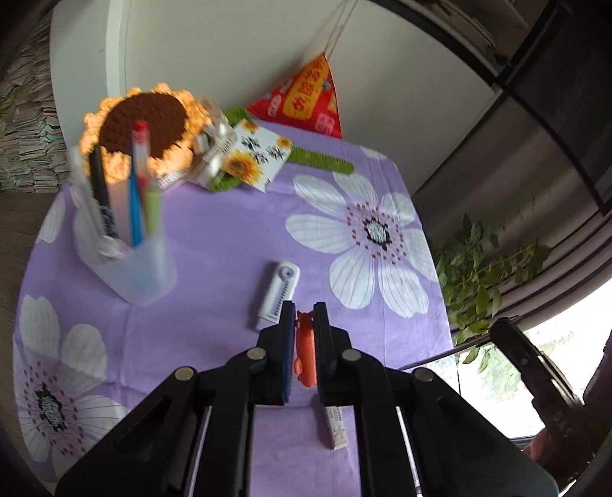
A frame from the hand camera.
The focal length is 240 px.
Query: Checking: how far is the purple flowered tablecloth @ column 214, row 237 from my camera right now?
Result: The camera is 23.9 cm from the purple flowered tablecloth @ column 214, row 237.
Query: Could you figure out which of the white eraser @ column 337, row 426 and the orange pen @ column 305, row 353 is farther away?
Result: The white eraser, it's more distant.
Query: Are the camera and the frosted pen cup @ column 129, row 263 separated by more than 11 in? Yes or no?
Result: no
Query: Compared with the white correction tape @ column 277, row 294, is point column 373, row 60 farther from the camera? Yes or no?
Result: yes
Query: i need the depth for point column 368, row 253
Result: It's about 30.3 cm away.
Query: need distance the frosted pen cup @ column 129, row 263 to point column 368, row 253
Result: The distance is about 26.7 cm.
